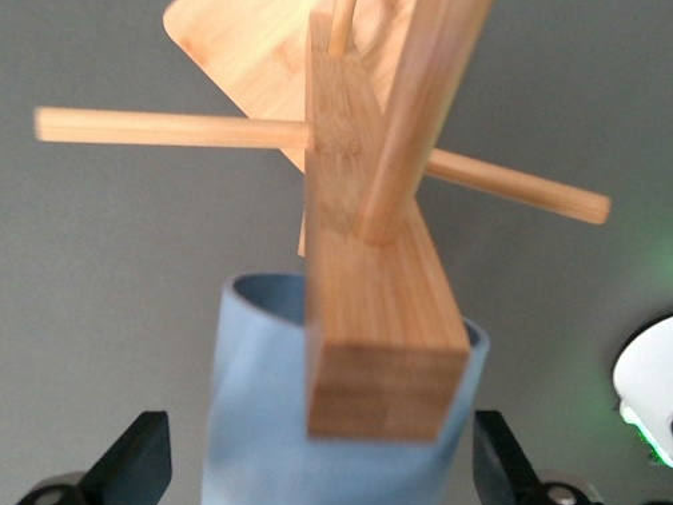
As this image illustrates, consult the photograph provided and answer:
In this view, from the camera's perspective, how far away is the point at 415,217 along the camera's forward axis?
0.122 meters

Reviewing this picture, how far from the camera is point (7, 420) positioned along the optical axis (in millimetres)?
575

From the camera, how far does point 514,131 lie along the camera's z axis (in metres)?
0.417

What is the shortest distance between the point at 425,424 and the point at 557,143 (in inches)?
15.25

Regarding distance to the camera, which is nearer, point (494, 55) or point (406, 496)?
point (406, 496)

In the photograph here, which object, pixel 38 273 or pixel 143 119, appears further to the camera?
pixel 38 273

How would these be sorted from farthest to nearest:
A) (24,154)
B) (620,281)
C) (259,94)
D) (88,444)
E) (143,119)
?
(88,444)
(620,281)
(24,154)
(259,94)
(143,119)

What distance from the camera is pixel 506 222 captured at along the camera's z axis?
1.527 feet

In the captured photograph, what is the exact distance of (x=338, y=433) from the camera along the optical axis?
0.328 ft

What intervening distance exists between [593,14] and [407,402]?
383mm

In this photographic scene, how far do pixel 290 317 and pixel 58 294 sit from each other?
1.289 ft

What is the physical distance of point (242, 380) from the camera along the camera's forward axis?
0.130 metres

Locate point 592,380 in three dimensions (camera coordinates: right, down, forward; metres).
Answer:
(0.295, 0.147, 0.589)

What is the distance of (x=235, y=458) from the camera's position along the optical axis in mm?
132

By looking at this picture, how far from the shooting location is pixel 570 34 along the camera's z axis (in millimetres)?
377

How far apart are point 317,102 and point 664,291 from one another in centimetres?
49.0

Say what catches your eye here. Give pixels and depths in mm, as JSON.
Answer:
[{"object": "rack", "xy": [377, 231], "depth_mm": 109}, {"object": "cup", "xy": [314, 460], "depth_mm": 121}]

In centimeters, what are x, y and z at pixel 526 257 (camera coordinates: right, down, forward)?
(18.1, 0.4, 48.8)
